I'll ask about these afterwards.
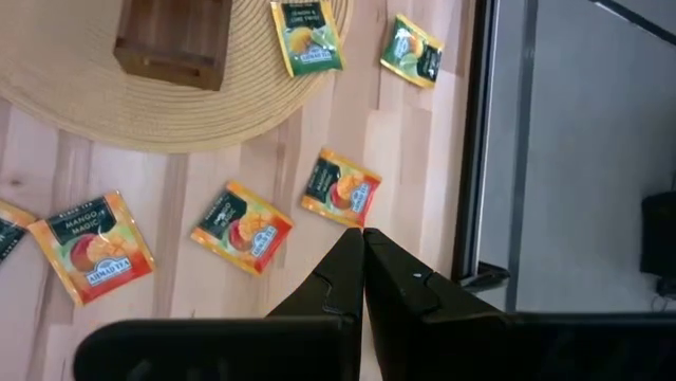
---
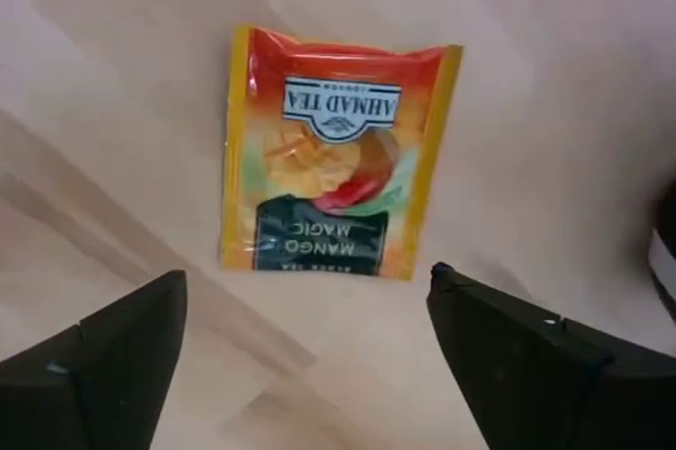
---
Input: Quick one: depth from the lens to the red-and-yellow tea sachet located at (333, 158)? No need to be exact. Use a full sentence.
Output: The camera is 12 centimeters from the red-and-yellow tea sachet located at (333, 158).
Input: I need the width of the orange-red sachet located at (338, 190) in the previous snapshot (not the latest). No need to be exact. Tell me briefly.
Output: It measures about 7 centimeters.
